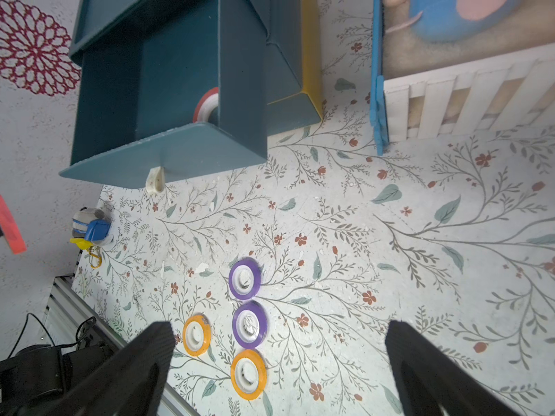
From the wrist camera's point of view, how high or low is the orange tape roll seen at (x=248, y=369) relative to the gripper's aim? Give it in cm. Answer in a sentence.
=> Go 25.1 centimeters down.
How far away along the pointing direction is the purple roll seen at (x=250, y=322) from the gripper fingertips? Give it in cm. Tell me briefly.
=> 16.8 centimeters forward.
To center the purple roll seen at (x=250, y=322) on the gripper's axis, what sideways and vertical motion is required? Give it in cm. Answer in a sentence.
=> The gripper should go 4.3 centimeters to the left and 20.8 centimeters down.
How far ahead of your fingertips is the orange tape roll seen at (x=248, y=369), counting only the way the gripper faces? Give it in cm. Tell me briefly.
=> Around 13.2 centimeters to go.
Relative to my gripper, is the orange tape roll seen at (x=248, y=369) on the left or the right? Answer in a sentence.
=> I'm going with left.
